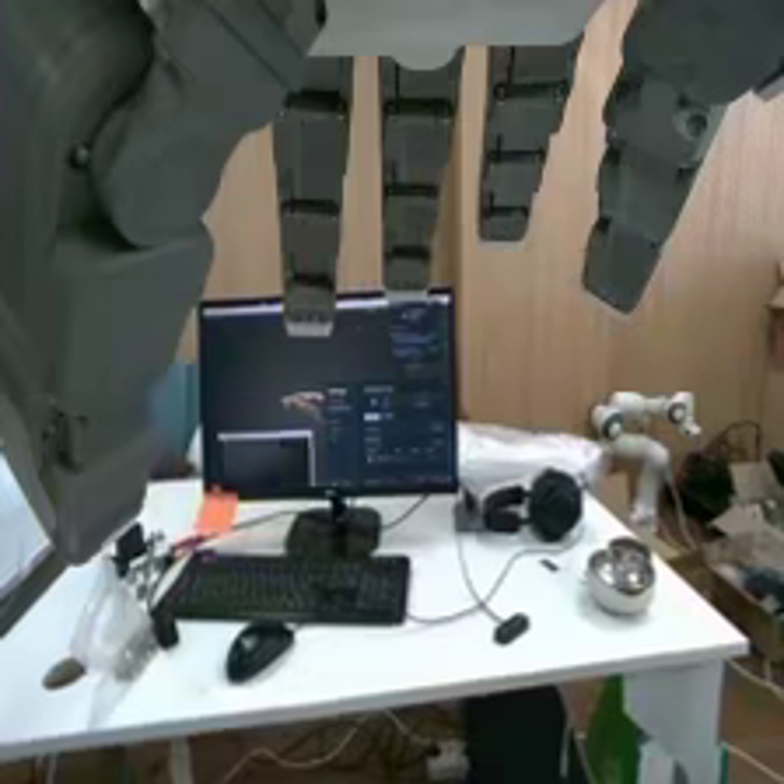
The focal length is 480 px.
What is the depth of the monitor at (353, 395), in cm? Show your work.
Real span: about 53.1 cm
Opposite edges: (200, 400), (452, 392)
Span in the image = sqrt((452 - 200)^2 + (400 - 392)^2) = 252 px
Depth = focal length * real span / span in the image = 480 * 53.1 / 252 = 101.1 cm
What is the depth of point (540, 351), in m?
2.624
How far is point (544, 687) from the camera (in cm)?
103.7
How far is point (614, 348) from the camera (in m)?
2.745
